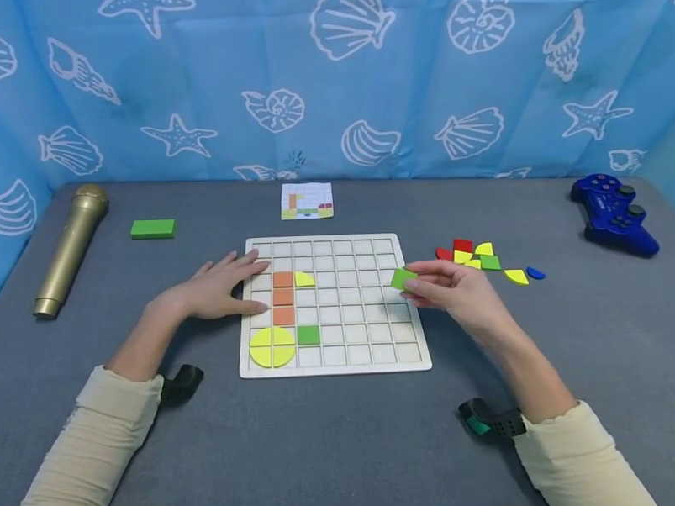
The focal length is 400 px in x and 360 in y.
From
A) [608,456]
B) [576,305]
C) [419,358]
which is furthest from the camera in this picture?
[576,305]

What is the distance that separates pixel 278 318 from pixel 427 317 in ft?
0.61

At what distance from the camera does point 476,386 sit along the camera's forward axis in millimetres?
463

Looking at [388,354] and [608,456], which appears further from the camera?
[388,354]

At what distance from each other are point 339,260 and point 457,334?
184 millimetres

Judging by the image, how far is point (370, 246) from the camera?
586mm

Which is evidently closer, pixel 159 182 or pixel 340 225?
pixel 340 225

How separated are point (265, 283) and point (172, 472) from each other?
25.1 cm

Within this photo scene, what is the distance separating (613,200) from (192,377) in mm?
637

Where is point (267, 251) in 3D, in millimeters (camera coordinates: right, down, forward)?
(-101, -2, 570)

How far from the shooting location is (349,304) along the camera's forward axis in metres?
0.52

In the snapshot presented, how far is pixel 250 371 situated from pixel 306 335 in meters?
0.08

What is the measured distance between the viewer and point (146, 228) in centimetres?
57.2

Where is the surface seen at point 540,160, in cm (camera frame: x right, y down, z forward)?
(32.6, -16.7, 66.7)

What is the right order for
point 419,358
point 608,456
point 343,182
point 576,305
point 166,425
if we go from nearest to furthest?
point 608,456 → point 166,425 → point 419,358 → point 576,305 → point 343,182

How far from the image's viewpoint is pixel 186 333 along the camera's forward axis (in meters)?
0.48

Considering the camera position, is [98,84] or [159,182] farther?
[159,182]

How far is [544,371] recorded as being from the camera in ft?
1.25

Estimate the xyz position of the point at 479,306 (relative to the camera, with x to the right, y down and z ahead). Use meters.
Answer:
(0.142, 0.059, 0.416)

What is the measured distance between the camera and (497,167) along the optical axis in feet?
2.22

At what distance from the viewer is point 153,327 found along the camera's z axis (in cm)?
40.1

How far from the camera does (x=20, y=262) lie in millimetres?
541

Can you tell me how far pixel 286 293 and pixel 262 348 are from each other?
87mm
